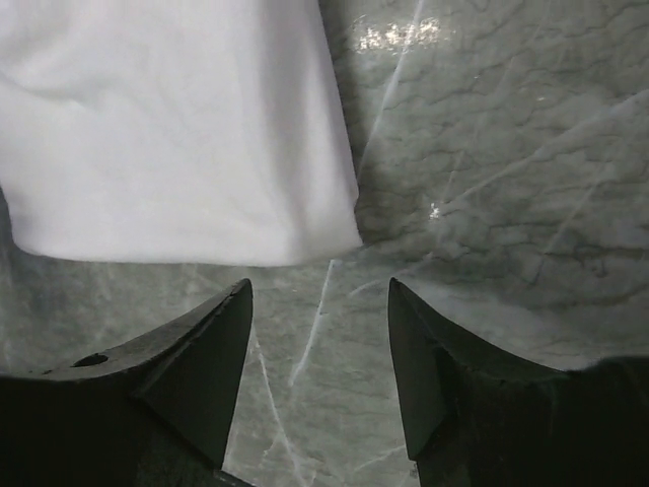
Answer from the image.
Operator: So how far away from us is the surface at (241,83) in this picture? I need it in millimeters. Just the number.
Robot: 148
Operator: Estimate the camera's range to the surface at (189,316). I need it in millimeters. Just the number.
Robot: 107
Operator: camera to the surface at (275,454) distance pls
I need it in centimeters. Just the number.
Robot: 25.6
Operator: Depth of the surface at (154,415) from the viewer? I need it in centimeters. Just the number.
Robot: 7.0
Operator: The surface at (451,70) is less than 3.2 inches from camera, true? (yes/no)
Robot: no
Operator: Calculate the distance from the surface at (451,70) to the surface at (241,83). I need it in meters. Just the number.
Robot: 0.076
